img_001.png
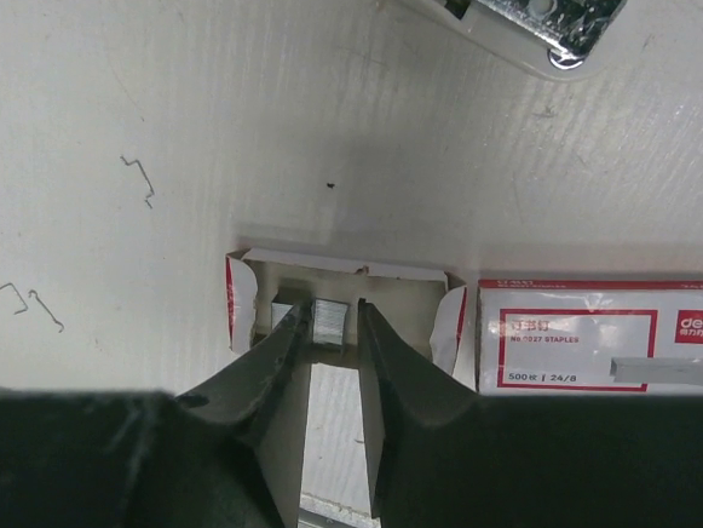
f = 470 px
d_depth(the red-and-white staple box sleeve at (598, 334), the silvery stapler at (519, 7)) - 0.026 m
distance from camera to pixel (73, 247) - 0.174 m
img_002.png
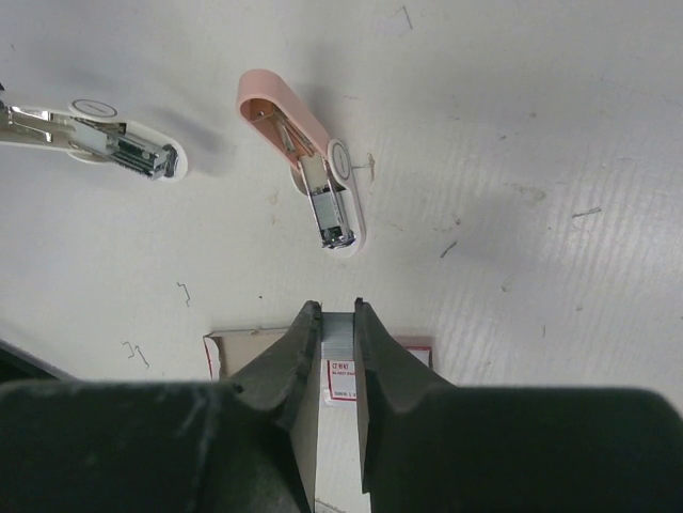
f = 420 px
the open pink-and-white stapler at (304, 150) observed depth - 0.222 m
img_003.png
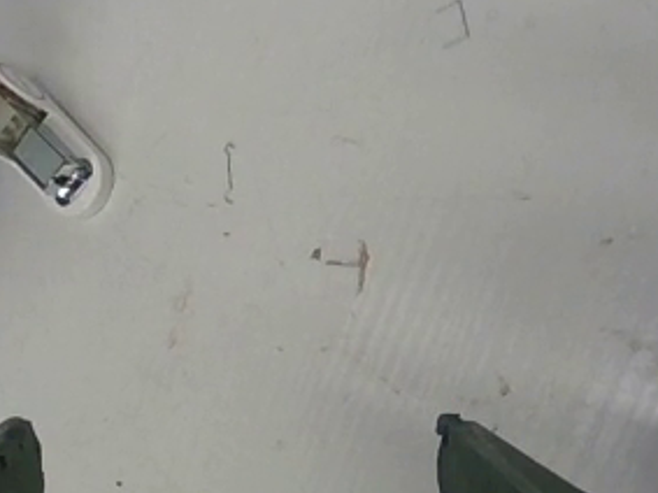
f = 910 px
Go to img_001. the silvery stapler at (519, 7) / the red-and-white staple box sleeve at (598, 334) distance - 0.091 m
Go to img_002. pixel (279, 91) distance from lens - 0.183 m
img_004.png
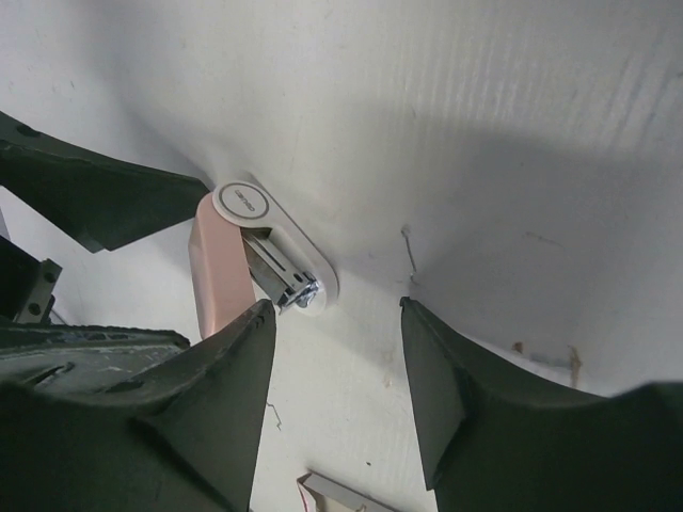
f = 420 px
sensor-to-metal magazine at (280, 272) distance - 0.166 m
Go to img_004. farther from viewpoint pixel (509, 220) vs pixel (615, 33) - Pixel (509, 220)
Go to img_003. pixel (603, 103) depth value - 0.253 m
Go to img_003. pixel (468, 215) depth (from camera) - 0.264 m
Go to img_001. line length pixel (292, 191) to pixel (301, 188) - 0.004 m
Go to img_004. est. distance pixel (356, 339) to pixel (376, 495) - 0.087 m
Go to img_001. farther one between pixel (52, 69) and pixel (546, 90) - Pixel (52, 69)
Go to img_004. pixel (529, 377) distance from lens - 0.080 m
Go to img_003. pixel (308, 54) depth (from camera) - 0.300 m
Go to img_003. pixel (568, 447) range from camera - 0.239 m
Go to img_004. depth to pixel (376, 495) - 0.202 m
